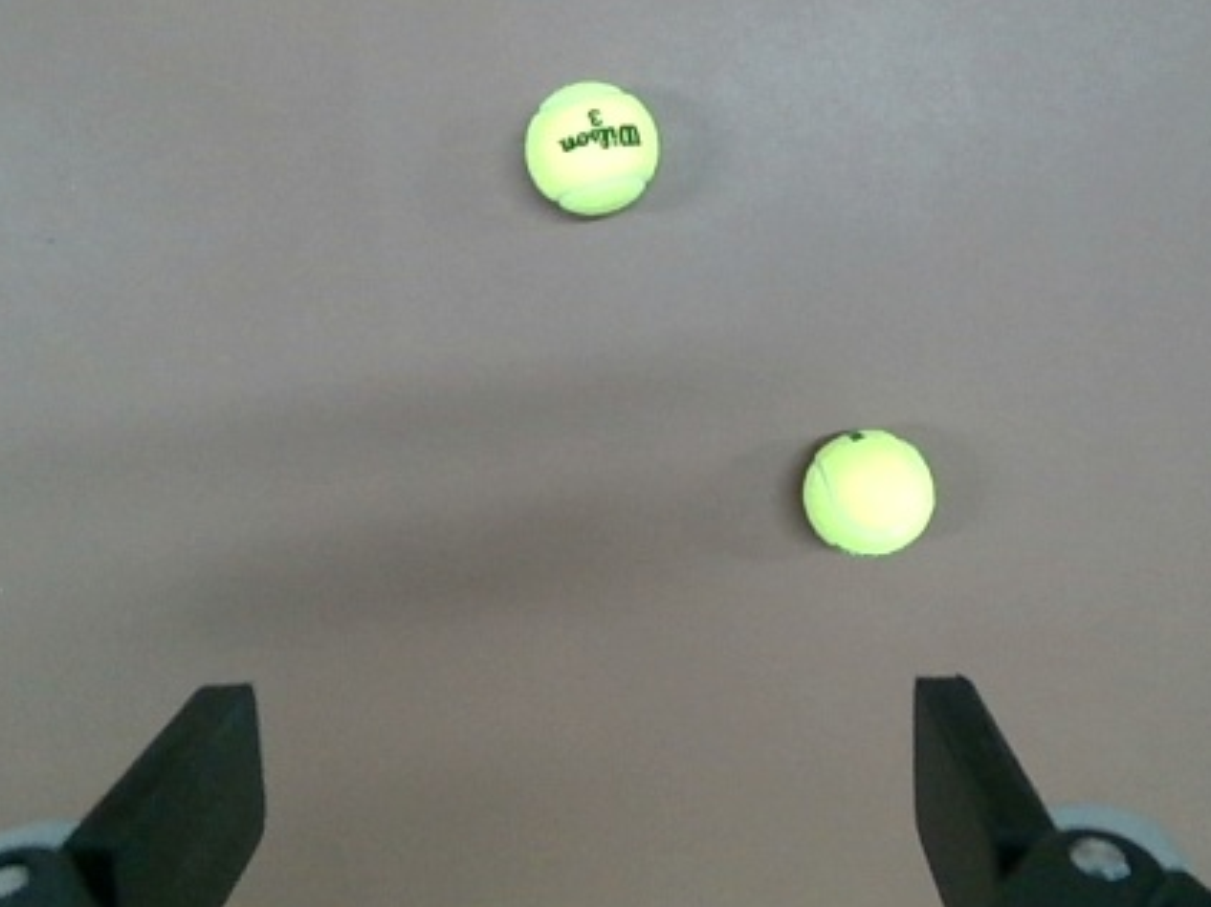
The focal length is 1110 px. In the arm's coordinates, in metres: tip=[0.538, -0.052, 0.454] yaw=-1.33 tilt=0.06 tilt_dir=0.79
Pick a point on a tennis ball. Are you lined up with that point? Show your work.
Tennis ball: at (592, 144)
Where the gripper would land: (660, 347)
Gap right in the picture ≈ -0.030 m
Gap up in the picture ≈ 0.109 m
Picture right, in the arm's axes = (cos(yaw), sin(yaw)) = (cos(-1.33), sin(-1.33)) = (0.238, -0.971)
Picture up, in the arm's axes = (-sin(yaw), cos(yaw)) = (0.971, 0.238)
Move = gap right * picture right + gap up * picture up = -0.030 * (0.238, -0.971) + 0.109 * (0.971, 0.238) = (0.099, 0.055) m
Target = tip + move = (0.538, -0.052) + (0.099, 0.055) = (0.637, 0.003) m
Distance to move = sqrt(0.099^2 + 0.055^2) = 0.113 m
Lined up (within 0.02 m)? 0.113 >= 0.02, so no
